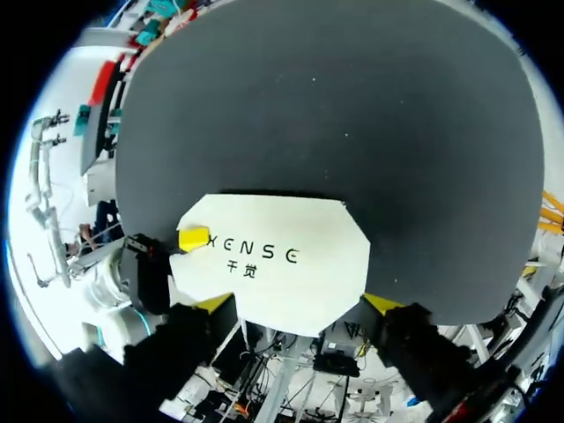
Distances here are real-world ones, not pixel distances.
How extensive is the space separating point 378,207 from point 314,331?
16.6 centimetres

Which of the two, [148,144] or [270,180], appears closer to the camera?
[270,180]

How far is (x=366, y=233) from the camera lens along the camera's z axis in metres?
0.232

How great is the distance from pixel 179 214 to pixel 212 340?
1.109 feet

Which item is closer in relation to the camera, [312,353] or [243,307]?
[243,307]

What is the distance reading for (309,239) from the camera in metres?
0.198

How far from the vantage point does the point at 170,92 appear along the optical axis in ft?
0.860

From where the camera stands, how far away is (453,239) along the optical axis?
0.633 ft

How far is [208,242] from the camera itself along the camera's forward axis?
224 mm

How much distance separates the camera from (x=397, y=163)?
19.5cm

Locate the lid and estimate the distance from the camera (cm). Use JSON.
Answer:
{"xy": [283, 260], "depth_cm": 19.5}

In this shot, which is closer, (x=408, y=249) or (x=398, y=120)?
(x=398, y=120)

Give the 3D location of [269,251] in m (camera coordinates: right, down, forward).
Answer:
(-0.028, 0.028, 0.203)

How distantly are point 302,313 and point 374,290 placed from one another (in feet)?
0.457

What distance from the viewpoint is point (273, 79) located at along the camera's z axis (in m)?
0.207

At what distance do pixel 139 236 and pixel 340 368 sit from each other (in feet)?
3.477

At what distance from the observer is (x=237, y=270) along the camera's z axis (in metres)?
0.202

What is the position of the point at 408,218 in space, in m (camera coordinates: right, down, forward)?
(0.149, -0.010, 0.209)
